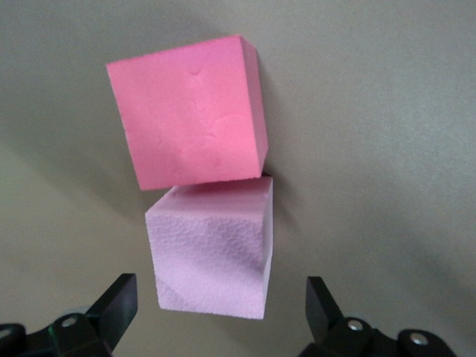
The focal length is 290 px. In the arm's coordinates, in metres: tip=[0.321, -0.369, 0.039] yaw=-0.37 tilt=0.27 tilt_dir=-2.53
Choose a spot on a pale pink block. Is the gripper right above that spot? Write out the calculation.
Pale pink block: pixel (212, 256)
Spot straight below the gripper: (222, 290)
Gap right in the image ≈ 0.000 m
Gap up in the image ≈ 0.031 m
Image right, in the arm's axes = (cos(yaw), sin(yaw)) = (cos(-0.37), sin(-0.37)) = (0.932, -0.362)
Image up, in the arm's axes = (-sin(yaw), cos(yaw)) = (0.362, 0.932)
Move = gap right × image right + gap up × image up = 0.000 × (0.932, -0.362) + 0.031 × (0.362, 0.932) = (0.011, 0.029) m
New position = tip + move = (0.321, -0.369) + (0.011, 0.029) = (0.332, -0.340) m
Length of the move = √(0.011² + 0.029²) = 0.031 m
Lined up (within 0.02 m)? 0.031 ≥ 0.02, so no
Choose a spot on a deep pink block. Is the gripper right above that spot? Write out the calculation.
Deep pink block: pixel (190, 111)
Spot straight below the gripper: (222, 290)
Gap right in the image ≈ -0.007 m
Gap up in the image ≈ 0.100 m
Image right, in the arm's axes = (cos(yaw), sin(yaw)) = (cos(-0.37), sin(-0.37)) = (0.932, -0.362)
Image up, in the arm's axes = (-sin(yaw), cos(yaw)) = (0.362, 0.932)
Move = gap right × image right + gap up × image up = -0.007 × (0.932, -0.362) + 0.100 × (0.362, 0.932) = (0.030, 0.096) m
New position = tip + move = (0.321, -0.369) + (0.030, 0.096) = (0.351, -0.273) m
Length of the move = √(0.030² + 0.096²) = 0.101 m
Lined up (within 0.02 m)? 0.101 ≥ 0.02, so no
